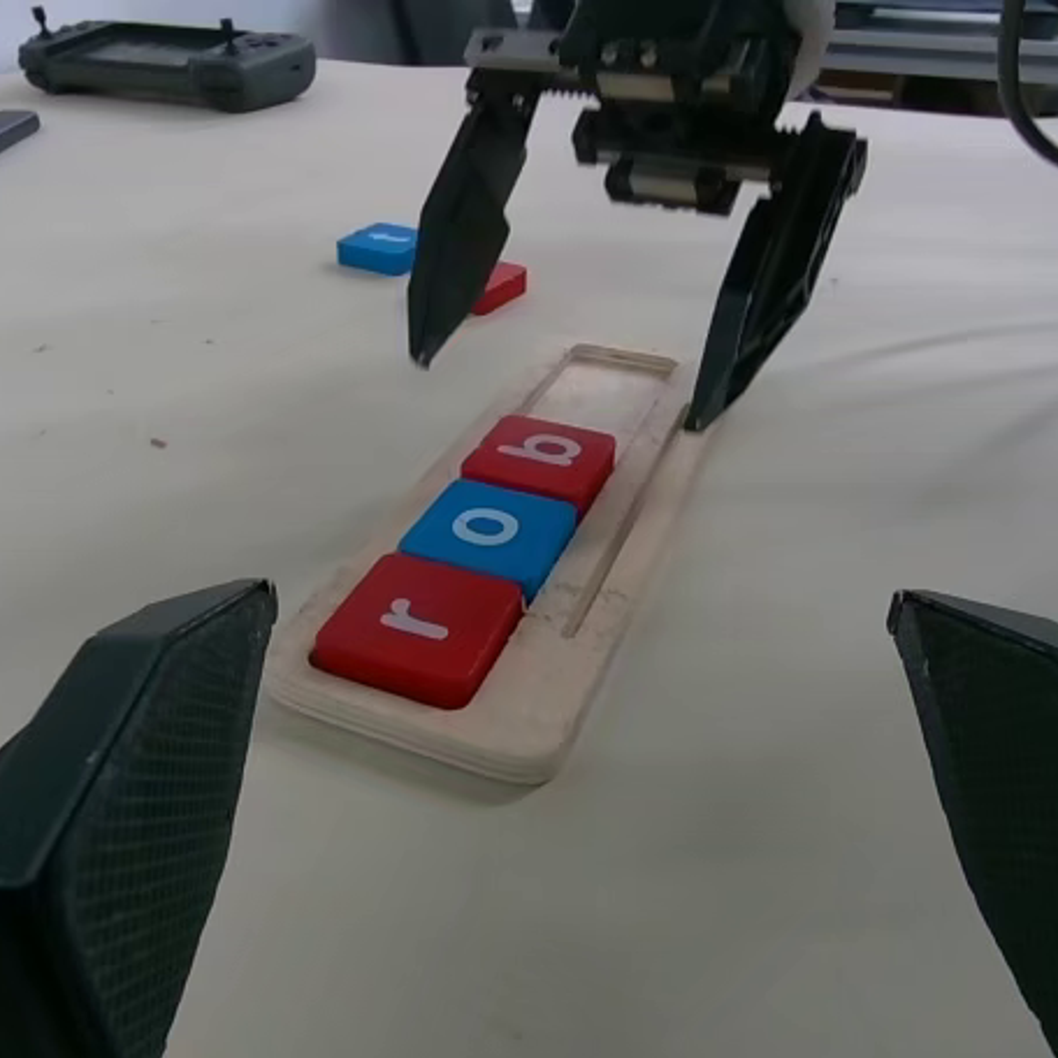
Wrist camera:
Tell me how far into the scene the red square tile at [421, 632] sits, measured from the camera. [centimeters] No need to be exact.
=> It's about 18 cm away.
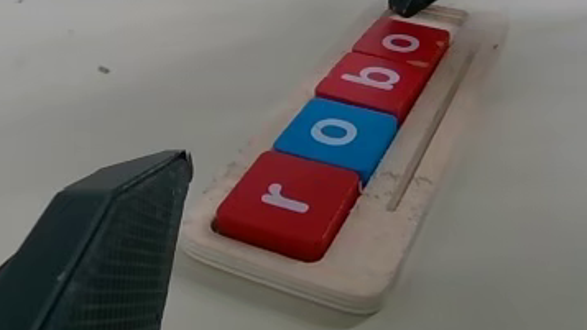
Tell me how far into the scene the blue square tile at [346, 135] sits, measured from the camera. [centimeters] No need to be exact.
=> It's about 21 cm away.
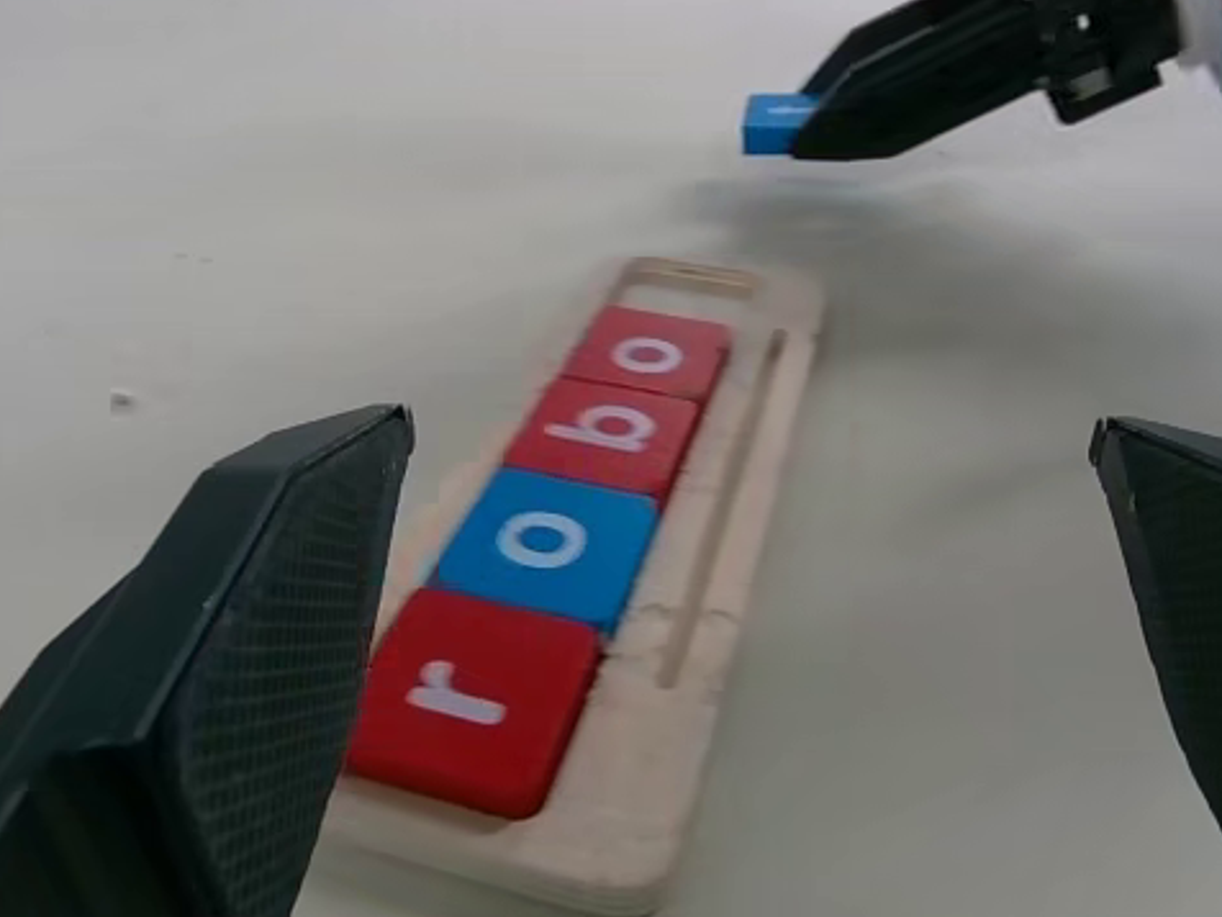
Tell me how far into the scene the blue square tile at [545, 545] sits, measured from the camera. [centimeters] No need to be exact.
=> It's about 18 cm away.
